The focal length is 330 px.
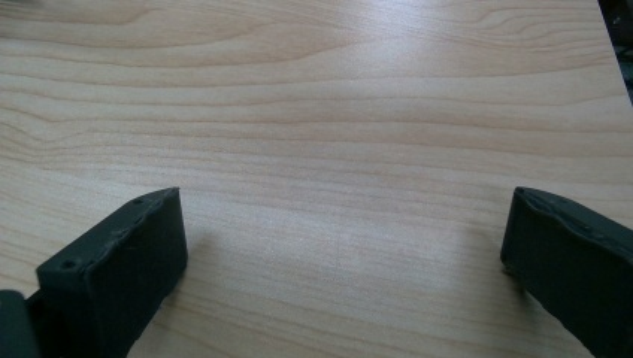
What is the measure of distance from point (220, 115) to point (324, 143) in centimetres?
4.1

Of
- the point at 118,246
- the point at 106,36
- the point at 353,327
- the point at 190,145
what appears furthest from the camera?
the point at 106,36

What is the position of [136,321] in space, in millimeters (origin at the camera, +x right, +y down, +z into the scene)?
(-37, 30, 66)

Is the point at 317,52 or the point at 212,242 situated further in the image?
the point at 317,52

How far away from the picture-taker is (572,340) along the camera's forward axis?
0.284 ft

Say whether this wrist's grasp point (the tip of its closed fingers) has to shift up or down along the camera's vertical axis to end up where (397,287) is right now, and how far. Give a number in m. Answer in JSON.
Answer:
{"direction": "down", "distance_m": 0.025}

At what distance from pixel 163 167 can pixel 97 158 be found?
0.024 m

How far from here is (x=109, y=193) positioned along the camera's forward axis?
107 millimetres

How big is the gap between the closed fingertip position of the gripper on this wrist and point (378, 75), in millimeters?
53

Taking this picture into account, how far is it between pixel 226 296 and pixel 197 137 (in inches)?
2.22

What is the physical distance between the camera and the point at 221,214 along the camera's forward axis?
103mm

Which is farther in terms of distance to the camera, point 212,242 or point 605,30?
point 605,30

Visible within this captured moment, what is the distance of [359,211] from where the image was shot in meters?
0.104

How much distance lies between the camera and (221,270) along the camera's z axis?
96mm

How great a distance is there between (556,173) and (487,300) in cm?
5.2

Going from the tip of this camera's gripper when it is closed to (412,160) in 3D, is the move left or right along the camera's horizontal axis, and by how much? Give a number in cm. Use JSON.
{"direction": "right", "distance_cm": 2.5}

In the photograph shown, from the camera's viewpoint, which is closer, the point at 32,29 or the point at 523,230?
the point at 523,230

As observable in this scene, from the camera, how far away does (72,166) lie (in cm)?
11.1

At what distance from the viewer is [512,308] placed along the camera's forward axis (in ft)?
0.298

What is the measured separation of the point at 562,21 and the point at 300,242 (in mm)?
152

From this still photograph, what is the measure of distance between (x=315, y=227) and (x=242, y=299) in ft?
0.098

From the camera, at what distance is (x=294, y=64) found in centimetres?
13.2

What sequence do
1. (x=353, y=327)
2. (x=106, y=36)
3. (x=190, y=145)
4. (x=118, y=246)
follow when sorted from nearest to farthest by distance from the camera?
(x=118, y=246)
(x=353, y=327)
(x=190, y=145)
(x=106, y=36)

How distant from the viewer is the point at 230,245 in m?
0.099

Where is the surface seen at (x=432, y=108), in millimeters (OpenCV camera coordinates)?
(44, -27, 122)

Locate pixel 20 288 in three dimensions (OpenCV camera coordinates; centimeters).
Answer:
(-8.2, 3.1, 9.0)

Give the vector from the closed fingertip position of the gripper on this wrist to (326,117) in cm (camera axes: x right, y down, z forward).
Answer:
(-0.5, -2.9, 0.8)
